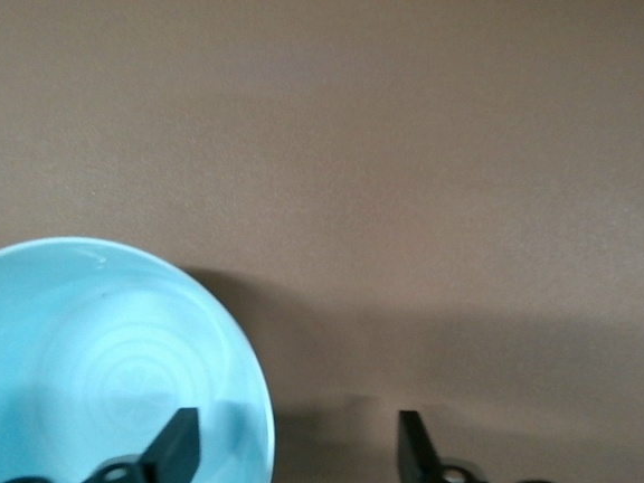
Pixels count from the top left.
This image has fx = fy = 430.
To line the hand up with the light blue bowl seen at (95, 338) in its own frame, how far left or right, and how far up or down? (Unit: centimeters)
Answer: left: 8.0 and up: 3.3
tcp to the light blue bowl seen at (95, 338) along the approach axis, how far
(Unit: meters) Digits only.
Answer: 0.007
